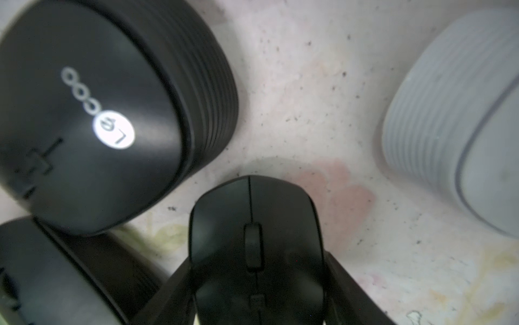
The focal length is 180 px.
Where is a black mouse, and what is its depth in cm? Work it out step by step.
Position in the image: (258, 274)
Edges: (189, 250), (323, 250)
Apparent size = 323 - 189 = 134 px
Actual size: about 5.3 cm
Depth = focal length * actual size / apparent size = 180 * 5.3 / 134 = 7.1 cm
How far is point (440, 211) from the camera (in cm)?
9.2
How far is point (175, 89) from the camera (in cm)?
4.5
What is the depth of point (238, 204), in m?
0.069
